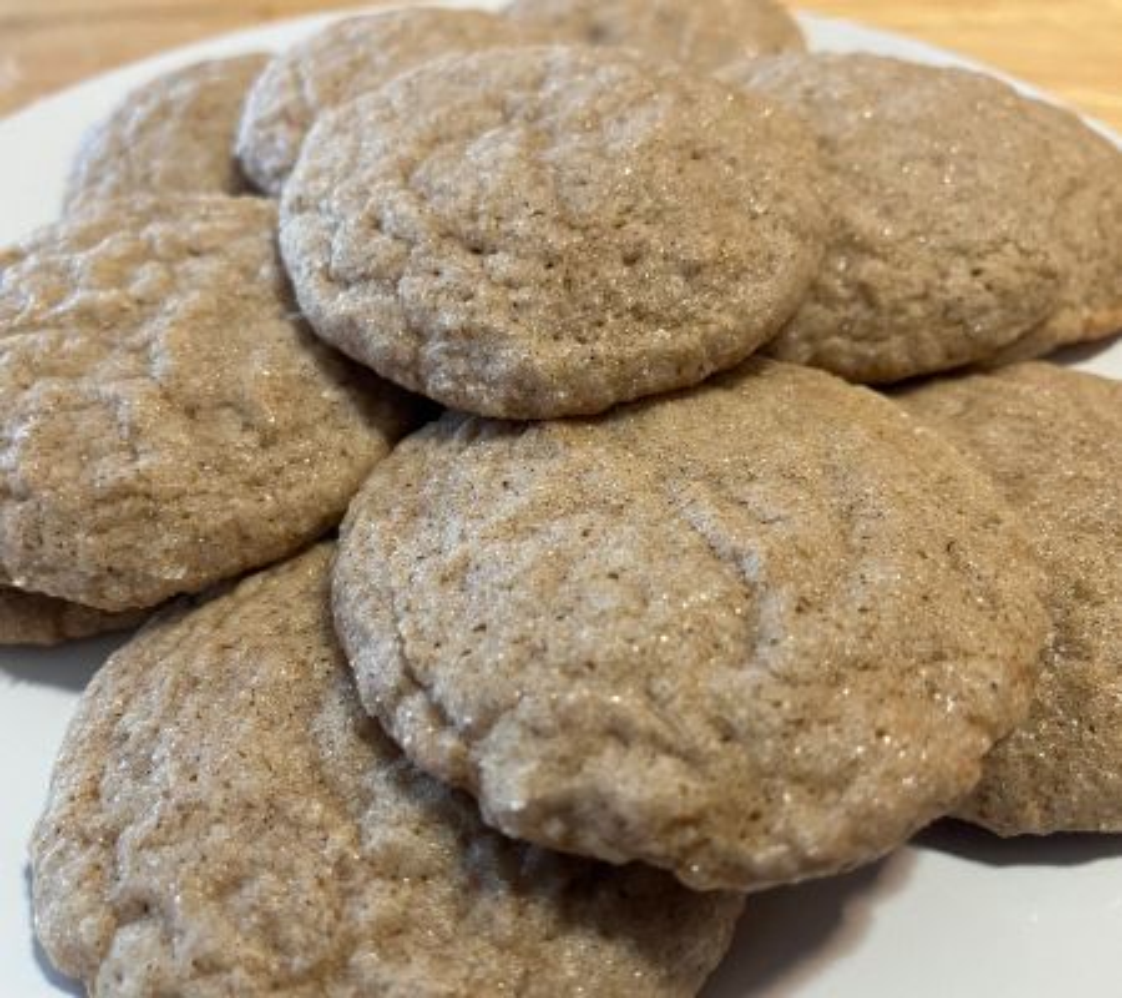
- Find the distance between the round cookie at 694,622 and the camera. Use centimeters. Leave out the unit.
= 19.8
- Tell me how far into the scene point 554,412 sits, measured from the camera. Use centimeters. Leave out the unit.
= 22.0
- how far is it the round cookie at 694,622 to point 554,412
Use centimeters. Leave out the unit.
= 3.4
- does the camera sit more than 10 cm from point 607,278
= yes
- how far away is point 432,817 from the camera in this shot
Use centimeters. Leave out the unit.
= 20.8
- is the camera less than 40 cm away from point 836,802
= yes
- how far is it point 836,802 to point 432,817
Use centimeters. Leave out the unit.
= 4.4
